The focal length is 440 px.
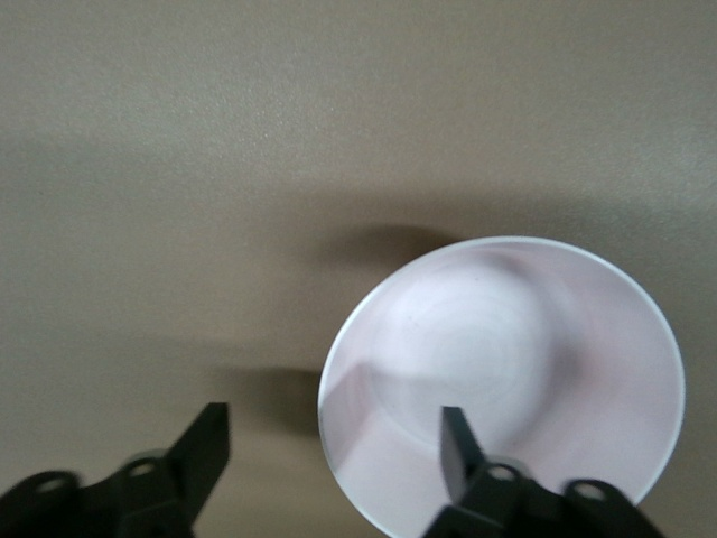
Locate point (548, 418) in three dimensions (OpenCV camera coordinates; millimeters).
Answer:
(80, 62, 185)

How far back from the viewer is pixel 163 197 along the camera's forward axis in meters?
0.174

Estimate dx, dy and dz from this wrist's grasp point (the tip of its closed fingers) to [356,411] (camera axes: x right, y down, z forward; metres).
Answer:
(0.008, -0.008, 0.008)

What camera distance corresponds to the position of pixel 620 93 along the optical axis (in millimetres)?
164

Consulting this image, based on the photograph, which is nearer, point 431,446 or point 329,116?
point 329,116

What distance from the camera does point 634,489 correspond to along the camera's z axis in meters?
0.152

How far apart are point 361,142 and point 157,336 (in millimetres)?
119

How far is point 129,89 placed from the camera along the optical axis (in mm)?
165

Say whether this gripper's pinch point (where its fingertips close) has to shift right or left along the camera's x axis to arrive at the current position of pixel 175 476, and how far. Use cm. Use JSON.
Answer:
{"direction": "left", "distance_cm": 4.0}

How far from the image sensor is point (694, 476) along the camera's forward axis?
0.197m

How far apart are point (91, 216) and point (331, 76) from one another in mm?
112

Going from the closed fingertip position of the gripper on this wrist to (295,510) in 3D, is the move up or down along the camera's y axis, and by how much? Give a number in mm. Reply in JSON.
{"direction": "down", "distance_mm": 49}

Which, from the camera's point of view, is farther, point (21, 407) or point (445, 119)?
point (21, 407)

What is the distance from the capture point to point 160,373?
7.45 inches

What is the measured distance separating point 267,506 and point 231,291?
0.341ft

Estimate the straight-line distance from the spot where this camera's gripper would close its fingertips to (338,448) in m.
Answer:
0.011

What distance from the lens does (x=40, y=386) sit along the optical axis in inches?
7.53

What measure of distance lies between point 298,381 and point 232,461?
0.051m

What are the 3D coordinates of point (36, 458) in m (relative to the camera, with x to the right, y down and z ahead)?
(-0.150, 0.085, 0.199)

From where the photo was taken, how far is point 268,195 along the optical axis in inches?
6.81

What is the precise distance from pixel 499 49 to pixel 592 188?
0.065 metres

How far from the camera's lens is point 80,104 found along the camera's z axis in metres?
0.167

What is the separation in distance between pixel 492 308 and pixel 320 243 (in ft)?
0.246

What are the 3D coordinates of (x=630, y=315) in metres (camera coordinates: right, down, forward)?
(0.092, 0.014, 0.149)

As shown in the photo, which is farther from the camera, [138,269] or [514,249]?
[138,269]
